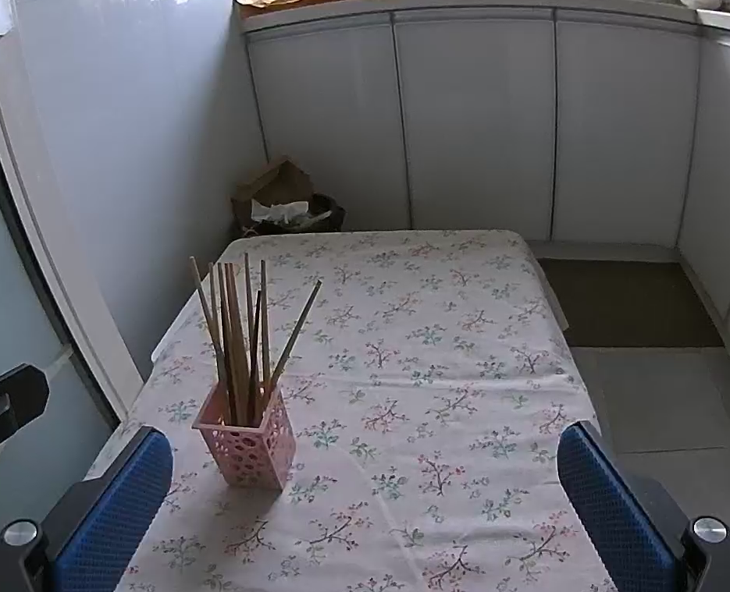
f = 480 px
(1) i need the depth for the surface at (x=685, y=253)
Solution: 45.5 in
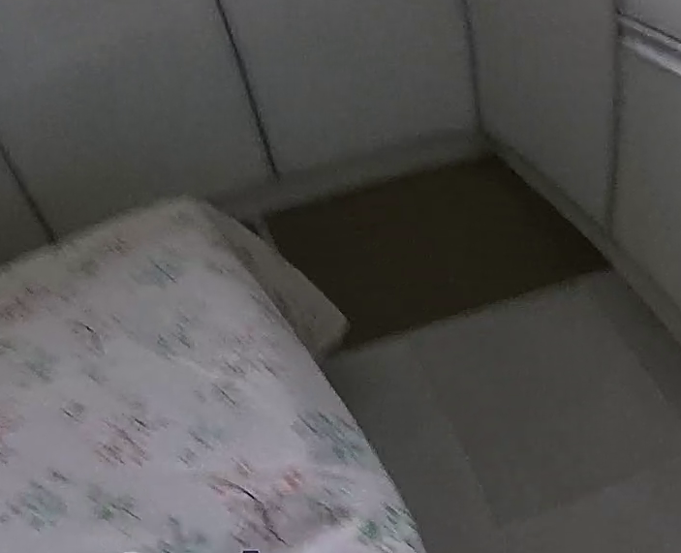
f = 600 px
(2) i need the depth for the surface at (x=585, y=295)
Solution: 33.4 in
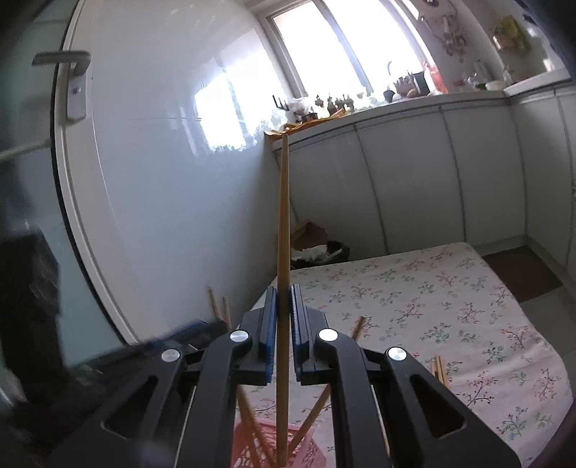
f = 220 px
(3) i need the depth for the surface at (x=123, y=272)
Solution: 10.6 in
